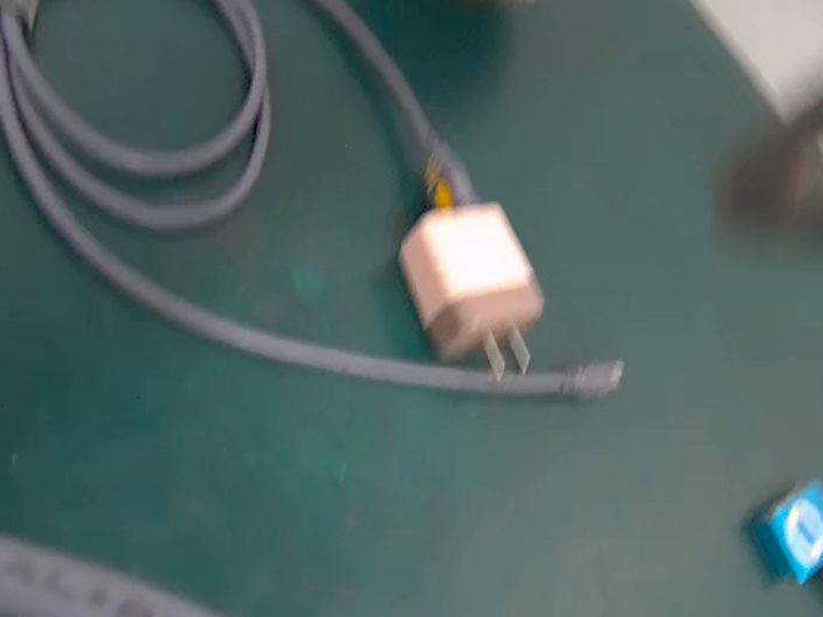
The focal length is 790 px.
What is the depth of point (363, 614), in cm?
24.9
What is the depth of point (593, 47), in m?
0.448
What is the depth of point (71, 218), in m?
0.251
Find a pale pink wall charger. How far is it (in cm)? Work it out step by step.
Pixel: (473, 280)
Edges: (441, 208), (503, 363)
Apparent size = √((503 - 441)² + (363 - 208)²) = 167 px
True size ≈ 6.2 cm
Depth = focal length × true size / apparent size = 790 × 6.2 / 167 = 29.3 cm
